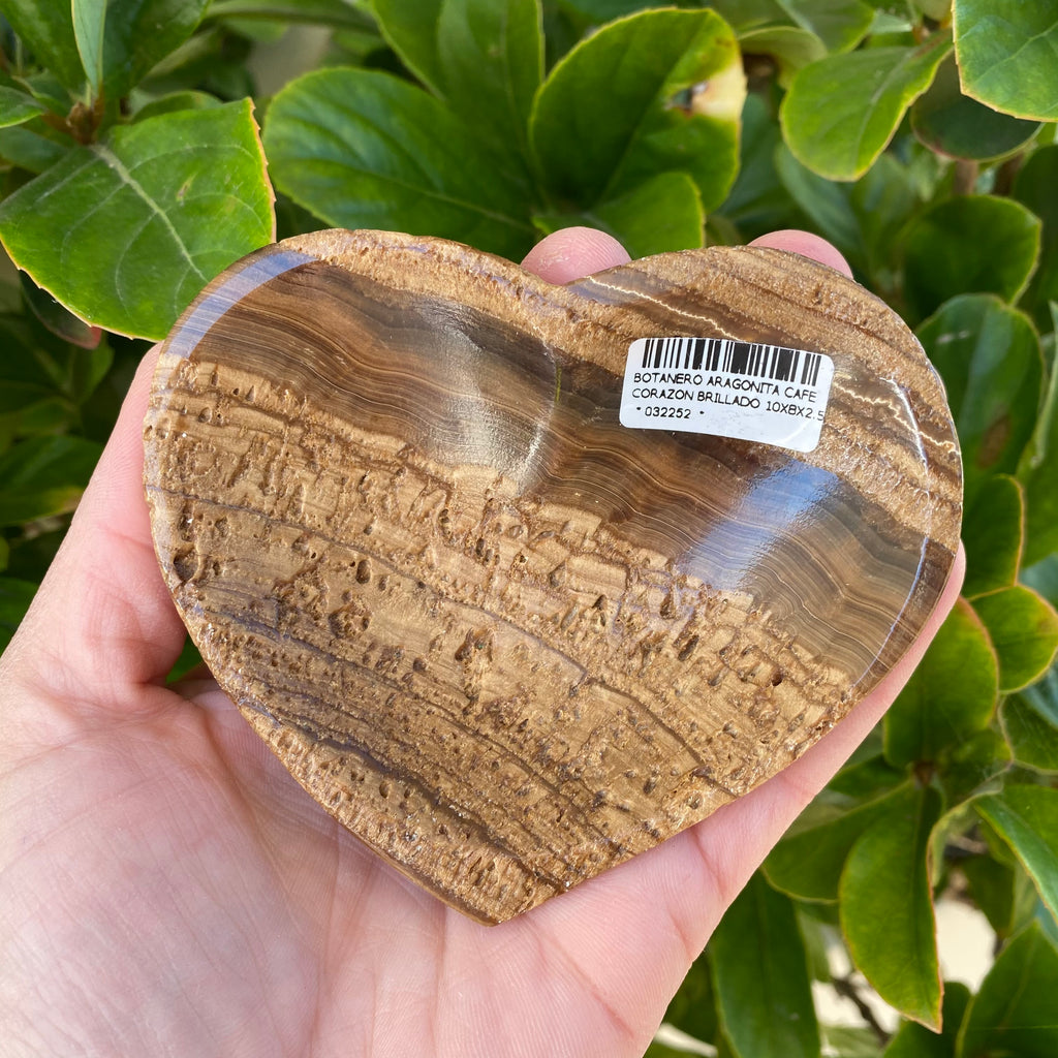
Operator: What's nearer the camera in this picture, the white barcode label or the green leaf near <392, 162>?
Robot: The white barcode label
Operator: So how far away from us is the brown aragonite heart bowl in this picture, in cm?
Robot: 19.1 centimeters
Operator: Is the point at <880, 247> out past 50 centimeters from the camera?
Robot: No
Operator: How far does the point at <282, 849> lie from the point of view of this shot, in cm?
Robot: 19.5 centimeters
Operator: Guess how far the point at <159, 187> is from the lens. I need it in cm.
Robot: 18.8 centimeters
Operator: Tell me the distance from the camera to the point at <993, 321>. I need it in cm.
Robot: 21.8 centimeters
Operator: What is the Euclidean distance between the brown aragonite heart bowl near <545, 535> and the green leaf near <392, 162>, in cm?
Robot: 6.4 centimeters
